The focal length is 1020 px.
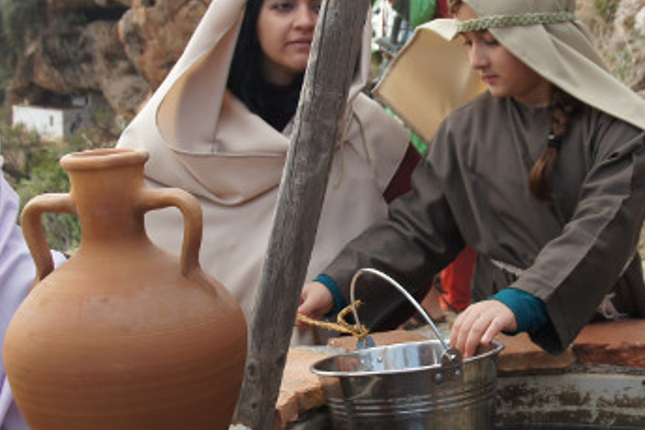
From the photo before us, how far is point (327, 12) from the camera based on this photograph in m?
2.53

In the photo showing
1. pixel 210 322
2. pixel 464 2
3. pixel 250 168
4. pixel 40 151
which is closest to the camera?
pixel 210 322

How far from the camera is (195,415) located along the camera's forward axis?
196 centimetres

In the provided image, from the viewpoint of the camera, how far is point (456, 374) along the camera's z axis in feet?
8.26

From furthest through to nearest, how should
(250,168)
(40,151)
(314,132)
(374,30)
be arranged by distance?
1. (40,151)
2. (374,30)
3. (250,168)
4. (314,132)

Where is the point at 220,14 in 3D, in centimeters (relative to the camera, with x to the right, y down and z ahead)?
(-34, -67, 342)

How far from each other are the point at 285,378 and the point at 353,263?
1.35 feet

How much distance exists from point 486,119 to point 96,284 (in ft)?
5.61

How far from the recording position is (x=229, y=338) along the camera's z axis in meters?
1.99

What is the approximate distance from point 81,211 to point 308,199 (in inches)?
29.5

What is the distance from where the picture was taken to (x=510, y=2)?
298 centimetres

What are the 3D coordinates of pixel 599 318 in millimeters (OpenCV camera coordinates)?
(967, 361, 3511)

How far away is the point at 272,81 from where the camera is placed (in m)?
3.68

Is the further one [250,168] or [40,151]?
[40,151]

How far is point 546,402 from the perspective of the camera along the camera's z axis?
3285 mm

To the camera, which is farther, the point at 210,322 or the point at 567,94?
the point at 567,94

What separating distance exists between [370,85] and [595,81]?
1.14 meters

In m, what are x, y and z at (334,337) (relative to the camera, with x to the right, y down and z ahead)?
(0.04, 0.42, 3.54)

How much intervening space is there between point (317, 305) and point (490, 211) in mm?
643

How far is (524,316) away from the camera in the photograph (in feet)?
8.87

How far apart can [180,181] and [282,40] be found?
61 centimetres

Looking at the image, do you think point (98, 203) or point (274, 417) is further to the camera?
point (274, 417)

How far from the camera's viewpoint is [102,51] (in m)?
31.3
